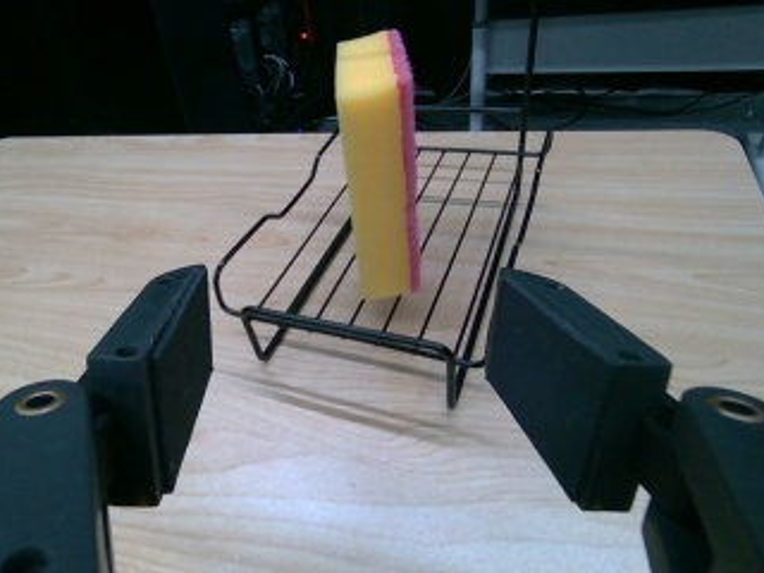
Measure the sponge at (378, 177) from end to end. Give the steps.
Actual size ≈ 12.2 cm
Opposite edges: (371, 37), (385, 297)
Apparent size = √((385 − 371)² + (297 − 37)²) = 260 px
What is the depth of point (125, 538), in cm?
23.2
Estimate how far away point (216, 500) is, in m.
0.24
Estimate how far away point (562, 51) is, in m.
1.39
